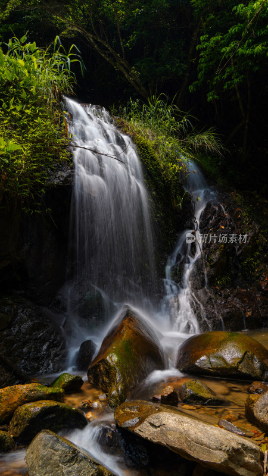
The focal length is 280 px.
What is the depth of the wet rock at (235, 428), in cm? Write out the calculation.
Opposite edges: (218, 421), (252, 436)
Actual span ~ 27.3 cm
Span in the image = sqrt((252 - 218)**2 + (436 - 421)**2) = 37 px
Distance from the camera = focal length * actual span / span in the image = 280 * 27.3 / 37 = 206.6 cm
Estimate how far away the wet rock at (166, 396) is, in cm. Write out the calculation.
Opposite edges: (151, 398), (178, 398)
Actual span ~ 24.5 cm
Span in the image = 178 - 151 = 27 px
Distance from the camera = focal length * actual span / span in the image = 280 * 24.5 / 27 = 254.1 cm
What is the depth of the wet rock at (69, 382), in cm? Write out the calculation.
Opposite edges: (56, 378), (80, 389)
Actual span ~ 26.1 cm
Span in the image = sqrt((80 - 56)**2 + (389 - 378)**2) = 26 px
Distance from the camera = focal length * actual span / span in the image = 280 * 26.1 / 26 = 281.1 cm
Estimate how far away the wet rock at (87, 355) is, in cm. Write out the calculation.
Opposite edges: (91, 340), (78, 370)
Actual span ~ 41.7 cm
Span in the image = sqrt((91 - 78)**2 + (370 - 340)**2) = 33 px
Distance from the camera = focal length * actual span / span in the image = 280 * 41.7 / 33 = 353.8 cm
